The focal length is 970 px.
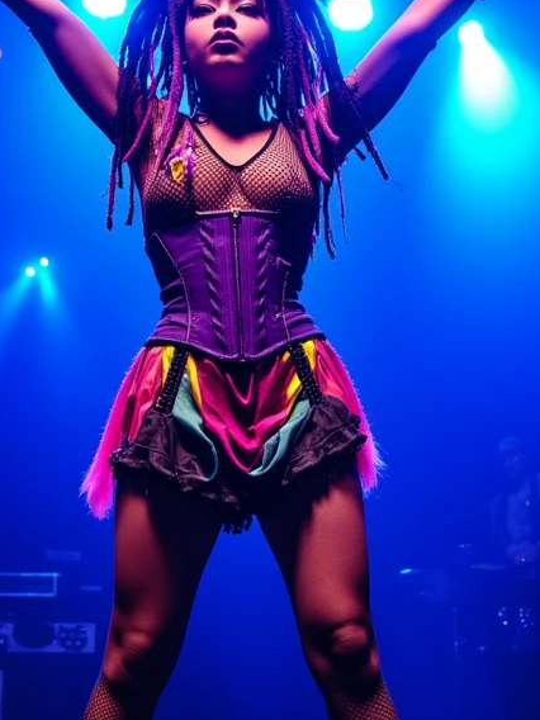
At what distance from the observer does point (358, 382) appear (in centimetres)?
755

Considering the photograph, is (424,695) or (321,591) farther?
(424,695)

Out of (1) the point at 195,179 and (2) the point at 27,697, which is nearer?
(1) the point at 195,179

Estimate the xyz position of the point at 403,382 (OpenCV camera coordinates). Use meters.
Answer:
(1.03, 0.18, 7.53)

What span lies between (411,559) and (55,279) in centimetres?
349

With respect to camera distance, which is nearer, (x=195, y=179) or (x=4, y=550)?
(x=195, y=179)

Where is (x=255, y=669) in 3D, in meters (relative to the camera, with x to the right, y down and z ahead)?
(-0.10, 2.08, 6.35)

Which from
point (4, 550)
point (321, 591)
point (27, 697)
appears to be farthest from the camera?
point (4, 550)

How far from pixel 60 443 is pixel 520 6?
4375 mm

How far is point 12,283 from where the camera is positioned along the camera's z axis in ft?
24.7

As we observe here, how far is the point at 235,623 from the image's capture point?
21.5ft

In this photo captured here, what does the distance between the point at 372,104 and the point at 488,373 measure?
18.2 feet

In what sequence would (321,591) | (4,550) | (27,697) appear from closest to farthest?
(321,591)
(27,697)
(4,550)

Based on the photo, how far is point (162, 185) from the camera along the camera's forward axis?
1.87m

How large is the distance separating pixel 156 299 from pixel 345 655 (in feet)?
20.2

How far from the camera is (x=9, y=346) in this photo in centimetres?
759

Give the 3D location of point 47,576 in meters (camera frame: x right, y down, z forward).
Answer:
(-1.31, 1.28, 5.60)

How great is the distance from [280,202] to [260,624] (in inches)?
203

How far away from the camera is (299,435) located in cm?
173

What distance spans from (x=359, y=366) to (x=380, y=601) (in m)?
1.96

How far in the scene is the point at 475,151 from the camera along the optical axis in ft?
23.2

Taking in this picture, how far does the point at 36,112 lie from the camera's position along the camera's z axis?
6.80m

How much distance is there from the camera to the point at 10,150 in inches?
273
